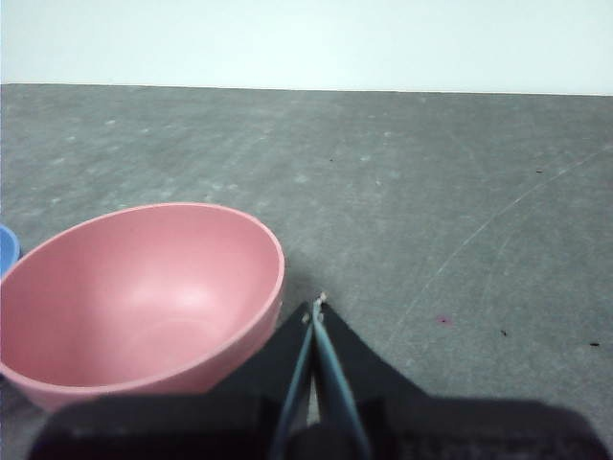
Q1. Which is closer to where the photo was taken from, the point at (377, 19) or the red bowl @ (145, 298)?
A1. The red bowl @ (145, 298).

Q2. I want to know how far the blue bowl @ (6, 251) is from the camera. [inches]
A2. Around 11.1 in.

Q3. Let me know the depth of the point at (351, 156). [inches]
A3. Around 20.4 in.

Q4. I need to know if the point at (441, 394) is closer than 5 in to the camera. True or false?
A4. False.

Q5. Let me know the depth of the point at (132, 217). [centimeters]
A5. Around 28.8 cm.

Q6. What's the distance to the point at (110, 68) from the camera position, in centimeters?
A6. Around 82.6 cm.

